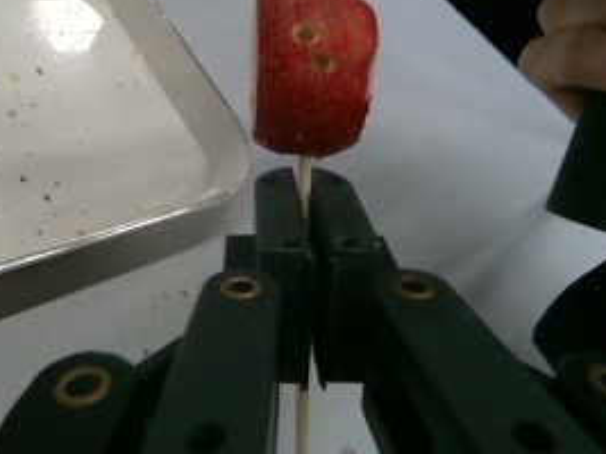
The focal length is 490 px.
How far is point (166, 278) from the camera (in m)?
0.148
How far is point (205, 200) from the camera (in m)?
0.154
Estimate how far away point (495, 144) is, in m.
0.309
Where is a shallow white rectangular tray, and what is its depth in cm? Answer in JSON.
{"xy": [1, 125], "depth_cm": 15.0}
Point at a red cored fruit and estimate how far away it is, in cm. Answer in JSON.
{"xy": [316, 30], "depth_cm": 6.8}
